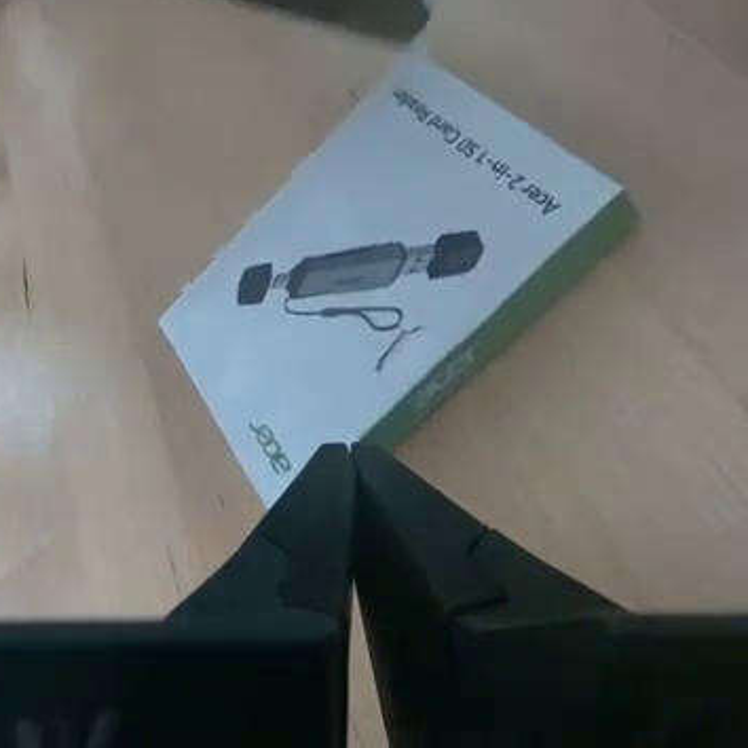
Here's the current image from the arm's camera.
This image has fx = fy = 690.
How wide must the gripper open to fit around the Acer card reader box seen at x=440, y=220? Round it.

4 in

